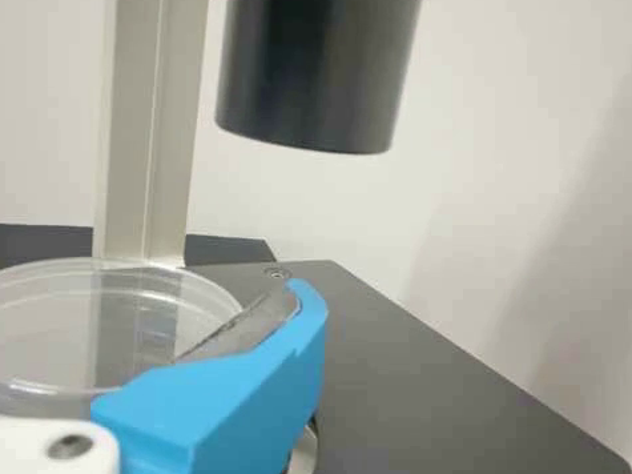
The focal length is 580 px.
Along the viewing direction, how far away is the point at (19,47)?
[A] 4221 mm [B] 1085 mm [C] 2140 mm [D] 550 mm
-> [D]
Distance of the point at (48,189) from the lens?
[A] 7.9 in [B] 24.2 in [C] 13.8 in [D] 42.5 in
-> [B]
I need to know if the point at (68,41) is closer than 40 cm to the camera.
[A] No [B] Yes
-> [A]
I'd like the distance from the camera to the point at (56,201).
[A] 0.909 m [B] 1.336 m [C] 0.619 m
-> [C]
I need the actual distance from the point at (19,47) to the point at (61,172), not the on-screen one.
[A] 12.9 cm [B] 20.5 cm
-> [A]
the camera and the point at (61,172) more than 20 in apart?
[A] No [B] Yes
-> [B]
